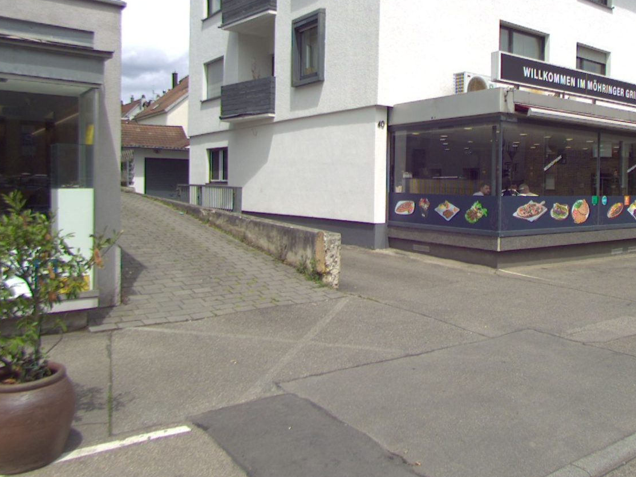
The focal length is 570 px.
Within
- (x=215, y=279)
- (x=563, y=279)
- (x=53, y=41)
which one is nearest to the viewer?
(x=53, y=41)

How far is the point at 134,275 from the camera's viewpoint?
718 cm

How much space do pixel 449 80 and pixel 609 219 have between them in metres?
4.55

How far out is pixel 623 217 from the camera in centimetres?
1183

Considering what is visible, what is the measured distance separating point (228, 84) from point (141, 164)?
1172 centimetres

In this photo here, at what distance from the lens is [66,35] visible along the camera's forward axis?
228 inches

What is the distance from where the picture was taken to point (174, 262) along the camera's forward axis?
7.96m

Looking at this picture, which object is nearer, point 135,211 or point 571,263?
point 571,263

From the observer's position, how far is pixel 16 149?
10725mm

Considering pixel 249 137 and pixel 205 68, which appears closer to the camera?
pixel 249 137

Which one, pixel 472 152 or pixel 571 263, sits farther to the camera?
pixel 472 152

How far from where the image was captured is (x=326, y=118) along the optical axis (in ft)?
43.6

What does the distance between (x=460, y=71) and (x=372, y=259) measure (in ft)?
15.5

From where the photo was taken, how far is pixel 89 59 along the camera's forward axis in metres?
5.21

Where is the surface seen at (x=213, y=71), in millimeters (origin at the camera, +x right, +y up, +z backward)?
(-3520, 5414, -19081)

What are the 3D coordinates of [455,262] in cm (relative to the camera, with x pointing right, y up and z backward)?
(254, -43, -1034)

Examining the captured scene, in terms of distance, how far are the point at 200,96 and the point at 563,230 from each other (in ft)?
43.9

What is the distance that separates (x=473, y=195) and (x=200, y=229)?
4.92m

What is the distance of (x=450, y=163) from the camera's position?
72.9ft

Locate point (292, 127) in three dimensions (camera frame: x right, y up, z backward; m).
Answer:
(-0.65, 2.77, -14.62)

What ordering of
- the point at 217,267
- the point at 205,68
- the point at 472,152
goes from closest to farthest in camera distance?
1. the point at 217,267
2. the point at 205,68
3. the point at 472,152

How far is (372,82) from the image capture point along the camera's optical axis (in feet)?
38.2

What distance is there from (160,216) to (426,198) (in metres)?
5.16
